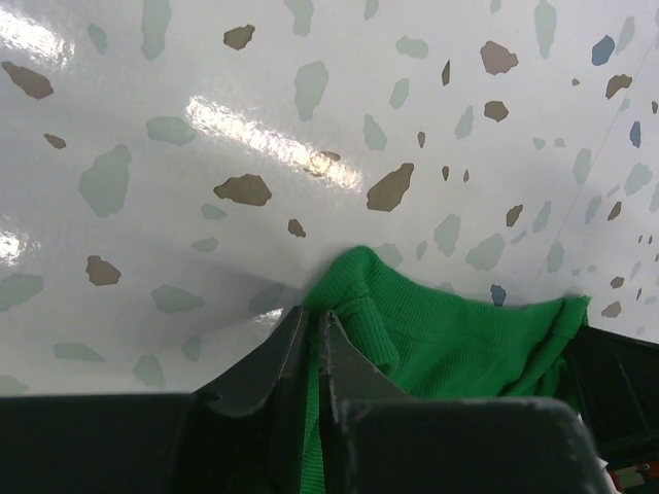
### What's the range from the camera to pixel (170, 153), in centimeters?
12.4

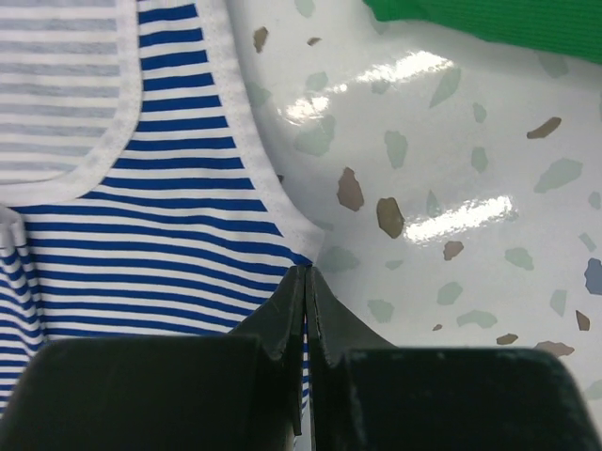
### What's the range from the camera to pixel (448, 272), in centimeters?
18.2

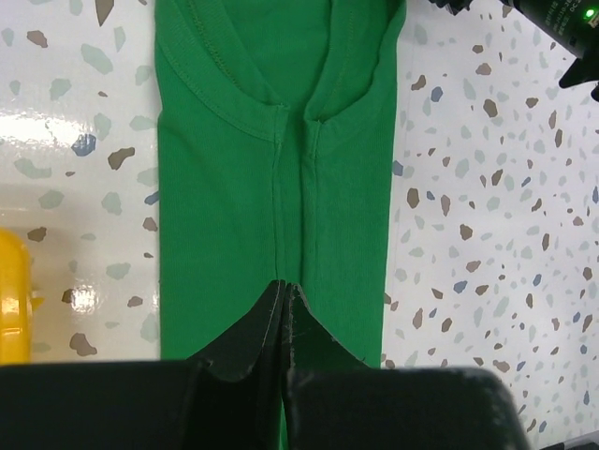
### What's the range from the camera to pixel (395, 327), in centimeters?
35.0

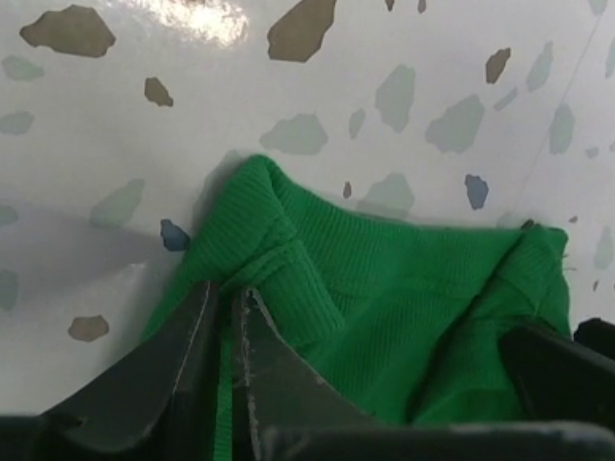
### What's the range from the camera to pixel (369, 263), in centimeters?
18.7

